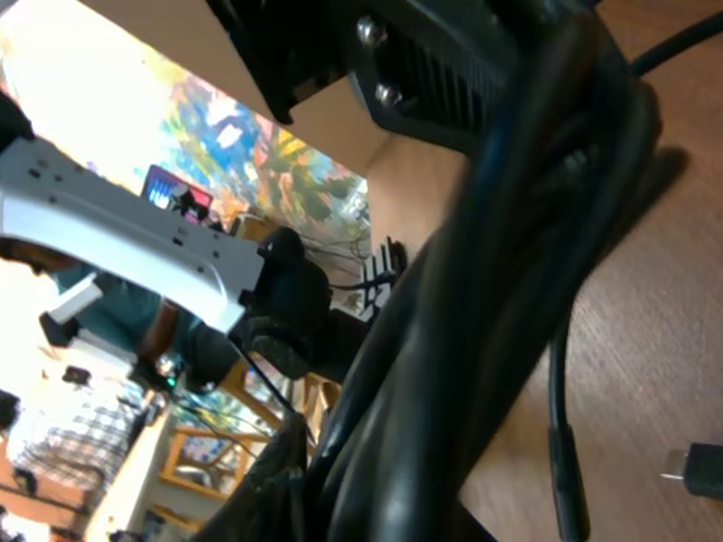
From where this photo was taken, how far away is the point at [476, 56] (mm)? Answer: Approximately 98 mm
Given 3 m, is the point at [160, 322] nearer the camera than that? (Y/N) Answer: Y
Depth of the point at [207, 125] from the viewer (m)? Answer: Approximately 2.420 m
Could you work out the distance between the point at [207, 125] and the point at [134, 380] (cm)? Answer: Approximately 142.5 cm
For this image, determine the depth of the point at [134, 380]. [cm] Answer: Approximately 147.9 cm
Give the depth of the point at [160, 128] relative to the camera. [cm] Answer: Approximately 239.2 cm
